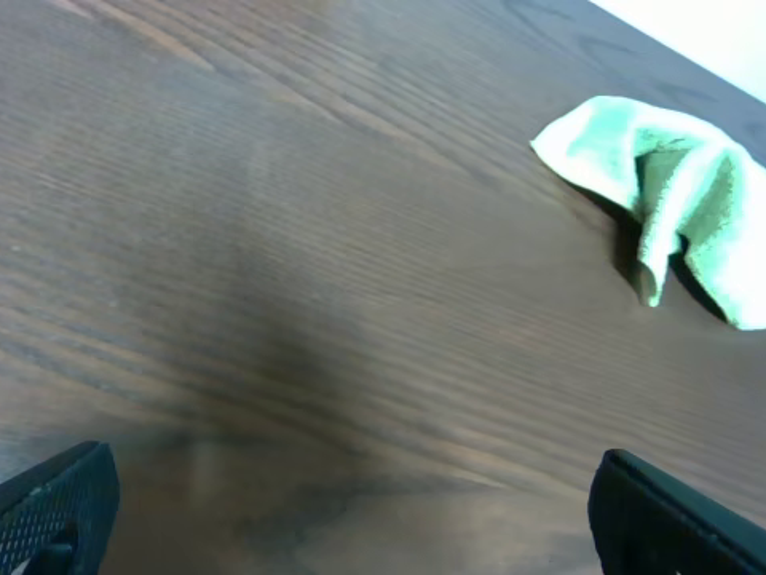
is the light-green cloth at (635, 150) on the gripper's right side Yes
